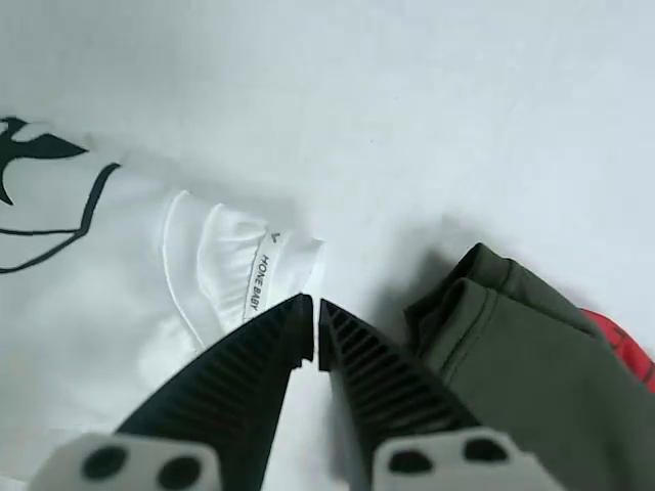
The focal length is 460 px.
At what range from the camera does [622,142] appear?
0.897 feet

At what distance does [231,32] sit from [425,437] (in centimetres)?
21.7

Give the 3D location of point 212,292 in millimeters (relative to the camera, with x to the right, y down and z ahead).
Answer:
(-65, 24, 241)

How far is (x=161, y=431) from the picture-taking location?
0.271 ft

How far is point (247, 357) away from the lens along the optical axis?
105 mm

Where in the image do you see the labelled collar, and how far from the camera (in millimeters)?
[251, 270], 229 millimeters

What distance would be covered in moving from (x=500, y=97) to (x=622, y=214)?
0.343ft

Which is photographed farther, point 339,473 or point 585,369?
point 339,473

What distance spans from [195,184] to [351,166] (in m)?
0.082

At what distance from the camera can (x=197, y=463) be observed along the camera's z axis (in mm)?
72

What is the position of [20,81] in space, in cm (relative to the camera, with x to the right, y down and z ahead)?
(-15.0, -7.8, 21.8)

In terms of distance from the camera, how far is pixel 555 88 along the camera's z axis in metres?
0.263

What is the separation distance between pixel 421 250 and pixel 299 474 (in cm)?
14.3

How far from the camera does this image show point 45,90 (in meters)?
0.220

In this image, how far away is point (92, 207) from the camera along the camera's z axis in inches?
9.02

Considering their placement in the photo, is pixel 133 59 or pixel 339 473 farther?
pixel 339 473

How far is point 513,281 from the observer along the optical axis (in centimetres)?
23.0

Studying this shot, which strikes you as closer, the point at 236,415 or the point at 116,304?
the point at 236,415
